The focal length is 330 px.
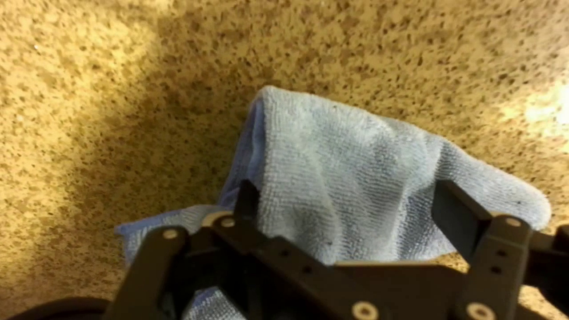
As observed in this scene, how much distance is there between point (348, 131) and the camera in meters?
0.166

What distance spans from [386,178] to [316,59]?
0.239 ft

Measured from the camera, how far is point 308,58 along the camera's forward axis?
0.566 feet

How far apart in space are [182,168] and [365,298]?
17.0cm

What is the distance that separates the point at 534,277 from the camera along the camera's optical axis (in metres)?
0.115

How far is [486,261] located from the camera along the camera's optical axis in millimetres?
89

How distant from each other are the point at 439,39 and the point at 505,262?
117 millimetres

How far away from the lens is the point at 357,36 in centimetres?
16.5

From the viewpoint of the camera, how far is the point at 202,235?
4.56 inches

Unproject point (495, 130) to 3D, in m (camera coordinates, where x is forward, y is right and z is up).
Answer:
(0.188, 0.121, 0.018)

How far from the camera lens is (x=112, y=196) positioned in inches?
9.18

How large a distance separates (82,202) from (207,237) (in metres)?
0.173

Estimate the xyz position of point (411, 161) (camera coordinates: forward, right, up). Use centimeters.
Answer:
(17.0, 6.5, 0.0)

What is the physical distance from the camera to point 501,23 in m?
0.158

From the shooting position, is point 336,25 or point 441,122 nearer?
point 336,25

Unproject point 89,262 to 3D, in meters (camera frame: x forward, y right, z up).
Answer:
(0.275, -0.166, -0.086)

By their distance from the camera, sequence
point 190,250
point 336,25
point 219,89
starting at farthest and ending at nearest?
1. point 219,89
2. point 336,25
3. point 190,250

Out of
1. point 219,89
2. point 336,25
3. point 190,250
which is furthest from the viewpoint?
point 219,89

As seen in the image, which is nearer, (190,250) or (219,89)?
(190,250)

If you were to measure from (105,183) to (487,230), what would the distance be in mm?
226

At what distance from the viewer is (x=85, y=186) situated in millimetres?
230

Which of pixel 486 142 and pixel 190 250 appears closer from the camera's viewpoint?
pixel 190 250
